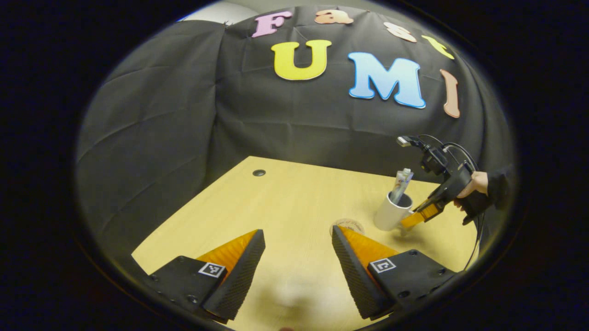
Prompt: What's the spatial distance between point <256, 153> and point <221, 95> in centimetres? Just the number.
Response: 50.3

Prompt: Measure the straight-line distance from the desk at <285, 202> to point <332, 255>. [centimetres] Just the number.
Response: 23.7

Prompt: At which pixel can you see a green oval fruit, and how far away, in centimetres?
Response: Green oval fruit not found

Prompt: So how far away from us is point <369, 164> in this picture in centimetres? Just the number.
Response: 66.6

